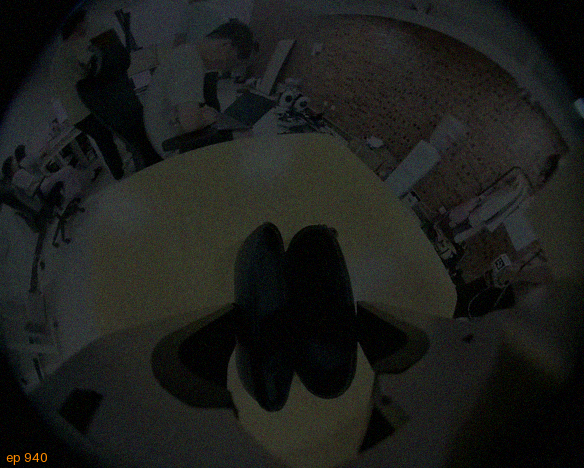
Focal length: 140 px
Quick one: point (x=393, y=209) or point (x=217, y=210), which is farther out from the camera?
Point (x=393, y=209).
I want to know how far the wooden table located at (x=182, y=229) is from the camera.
15.9 centimeters.
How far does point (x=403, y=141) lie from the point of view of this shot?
152.1 centimeters.
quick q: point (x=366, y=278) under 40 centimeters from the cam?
Yep.
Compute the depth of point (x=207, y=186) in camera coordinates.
19.5 centimeters.
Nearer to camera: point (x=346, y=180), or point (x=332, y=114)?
Point (x=346, y=180).
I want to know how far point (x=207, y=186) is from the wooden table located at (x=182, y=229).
8.0 centimeters.
